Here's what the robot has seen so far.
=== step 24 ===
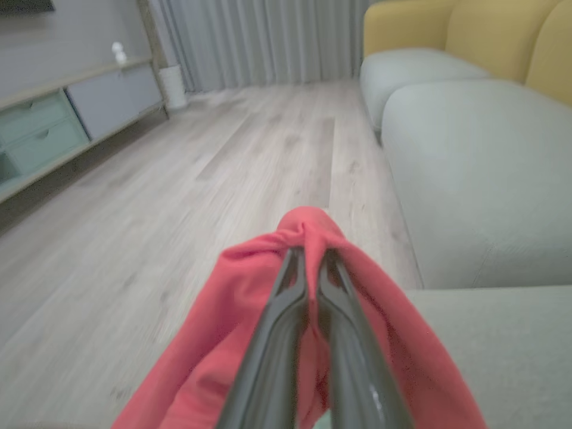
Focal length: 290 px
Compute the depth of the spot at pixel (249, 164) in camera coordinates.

1.64 m.

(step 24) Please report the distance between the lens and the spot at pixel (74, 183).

1.77 m.

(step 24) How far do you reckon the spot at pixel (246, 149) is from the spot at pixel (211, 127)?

0.63 m.

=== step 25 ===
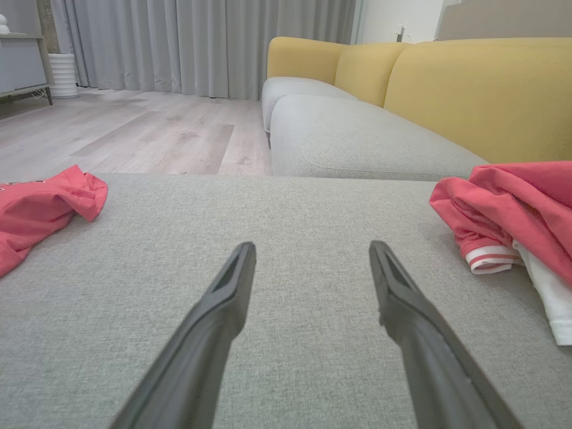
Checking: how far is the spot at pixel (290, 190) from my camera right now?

0.39 m.

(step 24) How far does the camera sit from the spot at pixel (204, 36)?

3.20 m.

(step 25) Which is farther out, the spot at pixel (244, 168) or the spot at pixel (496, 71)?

The spot at pixel (244, 168).

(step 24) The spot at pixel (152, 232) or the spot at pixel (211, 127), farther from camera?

The spot at pixel (211, 127).

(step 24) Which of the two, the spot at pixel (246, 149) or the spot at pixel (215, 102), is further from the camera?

The spot at pixel (215, 102).

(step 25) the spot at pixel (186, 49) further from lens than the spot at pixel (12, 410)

Yep.

